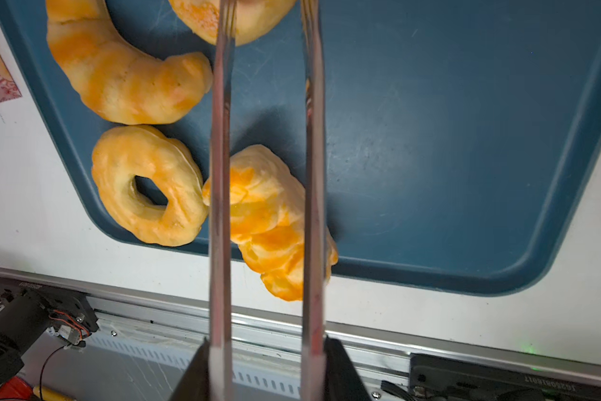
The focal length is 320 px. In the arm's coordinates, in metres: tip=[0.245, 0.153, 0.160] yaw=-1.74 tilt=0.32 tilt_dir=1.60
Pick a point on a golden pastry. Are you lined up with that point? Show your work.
Golden pastry: at (135, 89)
Where the gripper would land: (336, 146)
Gap right in the picture ≈ -0.125 m
Gap up in the picture ≈ 0.035 m
Picture right, in the arm's axes = (cos(yaw), sin(yaw)) = (cos(-1.74), sin(-1.74)) = (-0.168, -0.986)
Picture up, in the arm's axes = (-sin(yaw), cos(yaw)) = (0.986, -0.168)
Move = gap right × picture right + gap up × picture up = -0.125 × (-0.168, -0.986) + 0.035 × (0.986, -0.168) = (0.056, 0.117) m
Goal = tip + move = (0.245, 0.153) + (0.056, 0.117) = (0.301, 0.270) m
Length of the move = √(0.056² + 0.117²) = 0.130 m
Lined up (within 0.02 m)? 0.130 ≥ 0.02, so no
